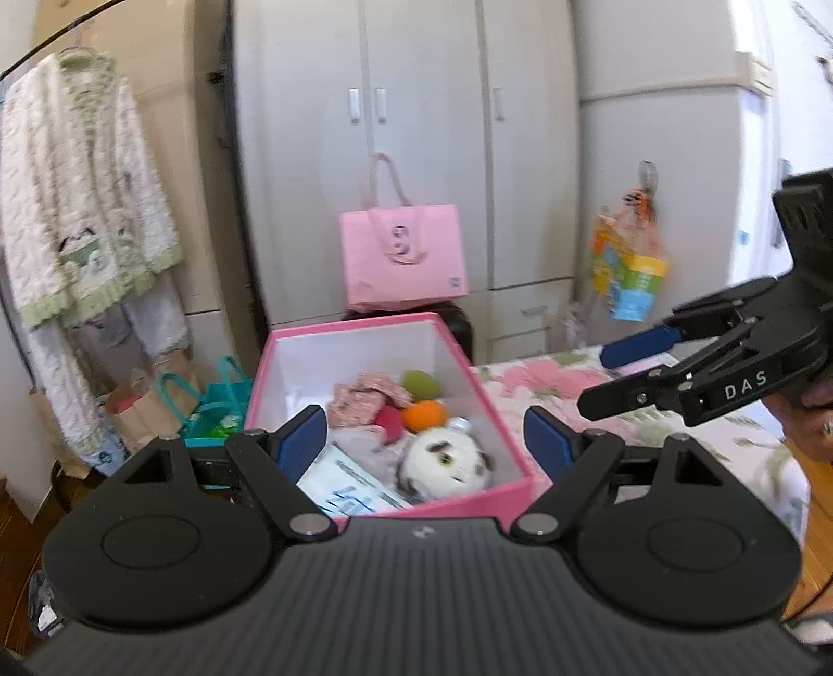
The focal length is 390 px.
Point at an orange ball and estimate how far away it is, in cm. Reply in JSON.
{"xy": [426, 414], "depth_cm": 42.9}
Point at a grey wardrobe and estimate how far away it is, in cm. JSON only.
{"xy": [416, 130], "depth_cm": 98.8}
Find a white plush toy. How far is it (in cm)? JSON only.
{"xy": [447, 459], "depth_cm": 30.7}
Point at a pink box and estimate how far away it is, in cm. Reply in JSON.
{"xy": [485, 405], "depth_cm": 32.5}
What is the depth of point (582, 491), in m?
0.069
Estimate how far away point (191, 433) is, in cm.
87.5
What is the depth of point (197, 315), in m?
1.119
